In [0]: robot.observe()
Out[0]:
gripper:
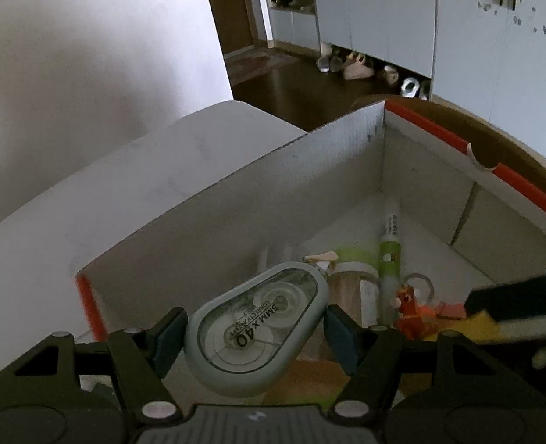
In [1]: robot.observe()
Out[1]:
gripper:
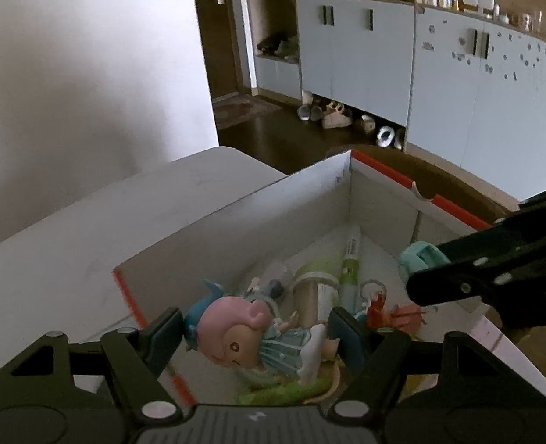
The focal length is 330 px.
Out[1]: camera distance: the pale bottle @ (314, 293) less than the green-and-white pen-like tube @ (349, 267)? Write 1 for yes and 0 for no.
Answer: 1
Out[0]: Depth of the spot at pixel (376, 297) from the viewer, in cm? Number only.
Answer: 21.0
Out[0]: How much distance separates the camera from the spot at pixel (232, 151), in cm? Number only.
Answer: 40.4
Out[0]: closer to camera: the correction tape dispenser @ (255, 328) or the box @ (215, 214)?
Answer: correction tape dispenser
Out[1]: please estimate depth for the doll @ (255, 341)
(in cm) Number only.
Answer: 13.0
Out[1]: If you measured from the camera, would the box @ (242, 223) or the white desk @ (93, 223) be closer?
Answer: box
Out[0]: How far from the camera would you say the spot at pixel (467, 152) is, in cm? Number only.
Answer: 19.9
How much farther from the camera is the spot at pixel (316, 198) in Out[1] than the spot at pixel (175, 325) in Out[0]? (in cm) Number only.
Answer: 22.2
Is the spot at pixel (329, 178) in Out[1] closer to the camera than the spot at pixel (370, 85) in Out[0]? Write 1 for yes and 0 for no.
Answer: 1
